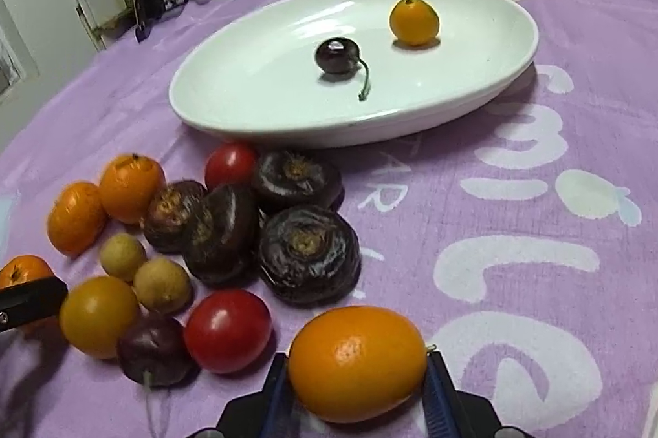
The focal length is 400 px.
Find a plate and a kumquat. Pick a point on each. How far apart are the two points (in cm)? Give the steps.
Plate: pixel (250, 113), depth ~ 23.8 cm
Kumquat: pixel (358, 371), depth ~ 10.3 cm
Offset across the image ~ 14.4 cm
Depth offset = 23.8 - 10.3 = 13.5 cm
Straight-line distance = sqrt(offset across the image**2 + depth offset**2) = sqrt(14.4**2 + 13.5**2) = 19.7 cm
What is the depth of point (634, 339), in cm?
11.8
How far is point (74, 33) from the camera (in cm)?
101.0
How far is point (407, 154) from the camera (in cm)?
19.5
